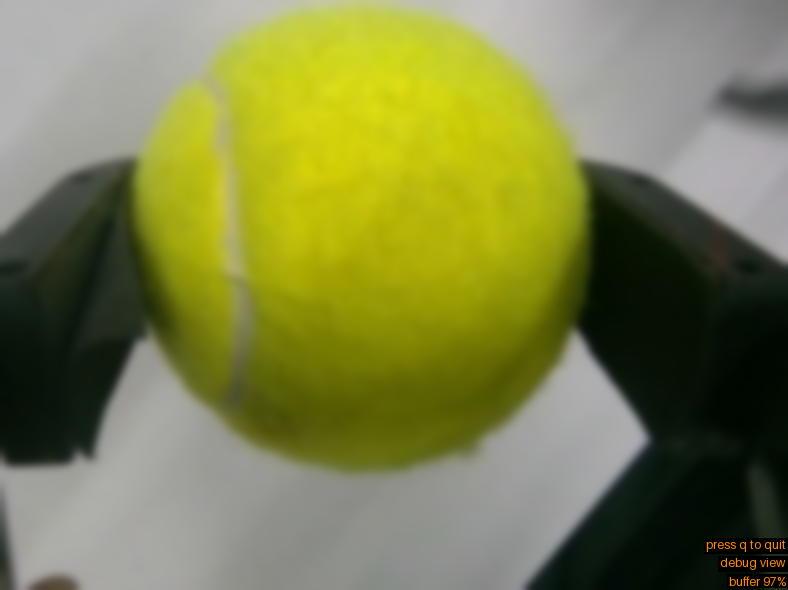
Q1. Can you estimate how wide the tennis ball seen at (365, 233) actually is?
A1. Approx. 0.065 m.

